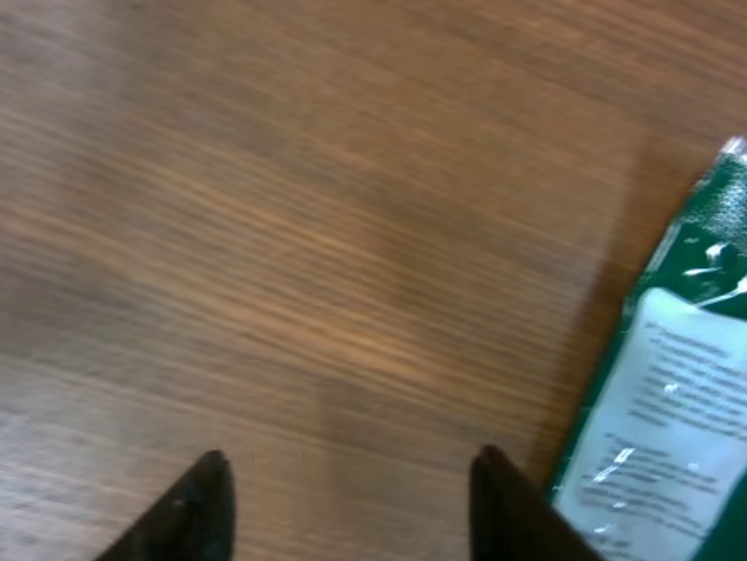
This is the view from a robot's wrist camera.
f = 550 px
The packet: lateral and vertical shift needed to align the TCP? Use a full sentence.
To aim the arm at the packet, jog it 11.3 cm right and 5.8 cm down.
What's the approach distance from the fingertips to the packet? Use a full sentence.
The forward distance from the fingertips along the gripper's axis to the packet is 5.2 cm.
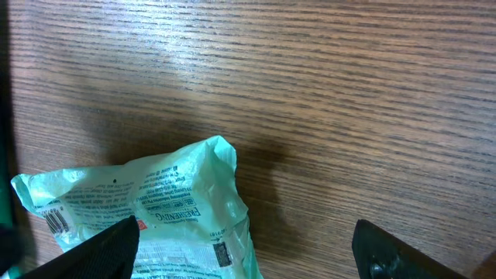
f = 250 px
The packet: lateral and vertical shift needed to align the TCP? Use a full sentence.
To aim the arm at the packet, jog it 2.5 cm left and 1.9 cm up.
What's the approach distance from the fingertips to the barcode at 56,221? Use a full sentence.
The forward distance from the fingertips along the gripper's axis to the barcode at 56,221 is 1.3 cm.
